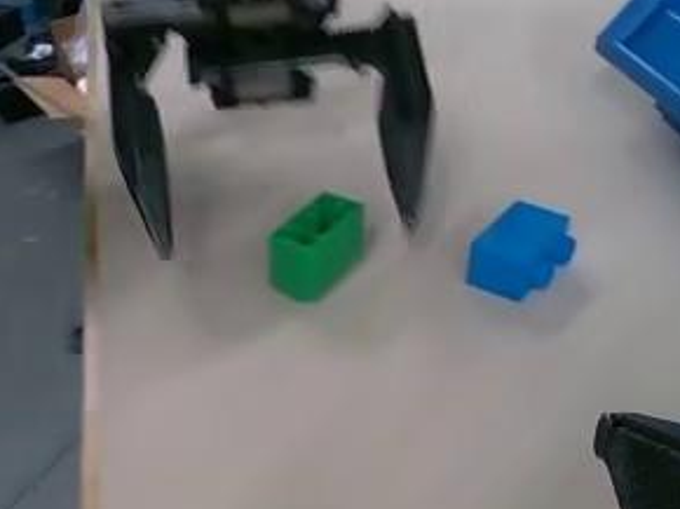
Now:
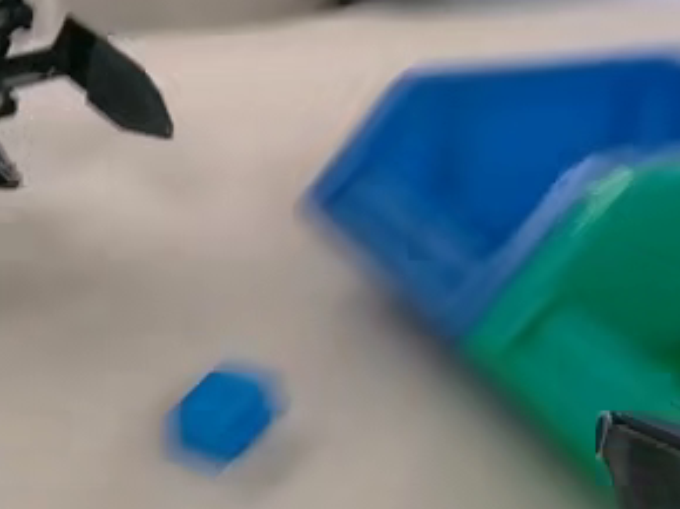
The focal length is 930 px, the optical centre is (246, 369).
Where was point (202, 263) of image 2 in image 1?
[482, 104]
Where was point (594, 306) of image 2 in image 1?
out of view
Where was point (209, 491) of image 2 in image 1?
[506, 326]
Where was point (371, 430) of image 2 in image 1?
[665, 278]
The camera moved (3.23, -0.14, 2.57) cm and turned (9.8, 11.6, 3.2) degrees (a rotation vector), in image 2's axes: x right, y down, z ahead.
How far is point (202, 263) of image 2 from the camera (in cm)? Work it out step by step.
Match in image 1: (482, 104)
Lens distortion: small
Without the rotation = (482, 104) rotated by (-9.8, -11.6, -3.2) degrees = (274, 268)
Shift in x = 274 - 202 = 72 px
Pixels from centre = 274 - 246 = 28 px
Depth = (focal length * move right - pixels from centre * move ahead) / shift = (930 * 3.23 - 28 * 2.57) / 72 = (3003.9 - 71.96) / 72 = 2931.94 / 72 = 40.7 cm
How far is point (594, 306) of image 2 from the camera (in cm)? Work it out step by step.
Match in image 1: out of view, so can't triangulate
Depth by eye ~ 27.2 cm
